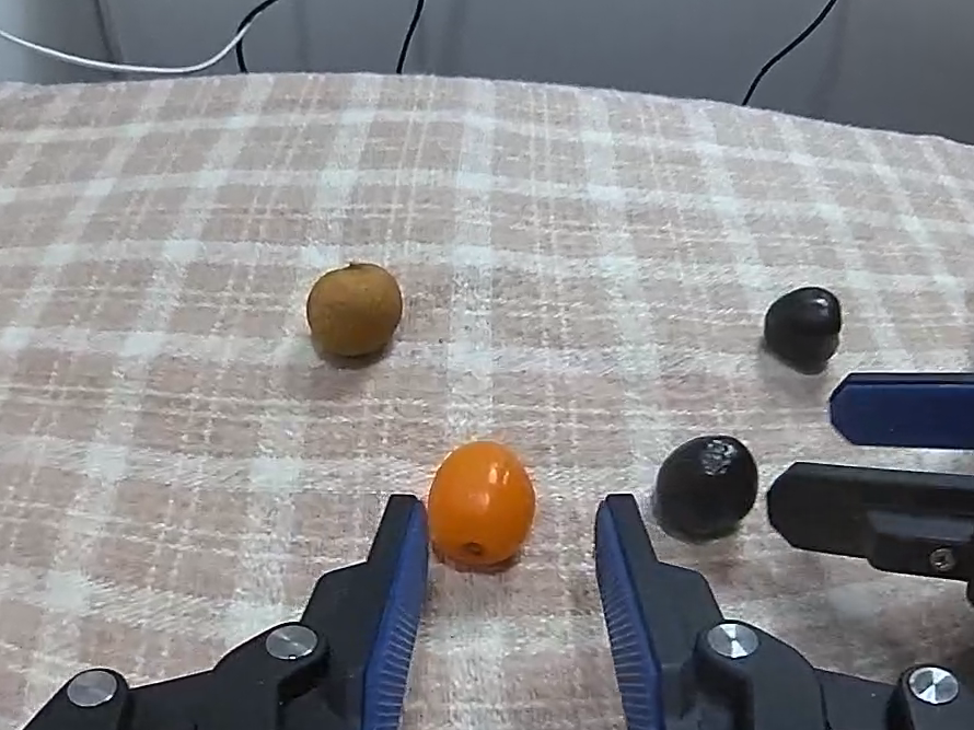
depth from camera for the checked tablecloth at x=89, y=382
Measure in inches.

6.5 inches or so.

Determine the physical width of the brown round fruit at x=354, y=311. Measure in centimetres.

Approximately 2.6 centimetres.

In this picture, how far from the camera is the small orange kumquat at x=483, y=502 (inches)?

The small orange kumquat at x=483, y=502 sits about 5.5 inches away.

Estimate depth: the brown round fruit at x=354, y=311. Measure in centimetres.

Maybe 17.1 centimetres.

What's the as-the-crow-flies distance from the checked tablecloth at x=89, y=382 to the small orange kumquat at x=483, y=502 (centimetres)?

Somewhere around 11.9 centimetres.

